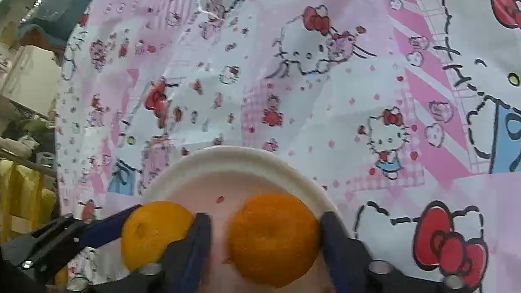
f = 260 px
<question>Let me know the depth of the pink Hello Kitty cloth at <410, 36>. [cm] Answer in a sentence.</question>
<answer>From the viewpoint of this photo, the pink Hello Kitty cloth at <410, 36> is 14.2 cm away.</answer>
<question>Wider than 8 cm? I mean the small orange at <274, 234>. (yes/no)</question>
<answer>no</answer>
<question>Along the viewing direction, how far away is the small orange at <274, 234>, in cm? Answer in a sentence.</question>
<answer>The camera is separated from the small orange at <274, 234> by 9.5 cm.</answer>
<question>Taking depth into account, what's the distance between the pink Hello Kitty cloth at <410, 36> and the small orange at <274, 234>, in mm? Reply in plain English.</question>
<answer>Straight-line distance, the pink Hello Kitty cloth at <410, 36> to the small orange at <274, 234>: 151 mm.</answer>
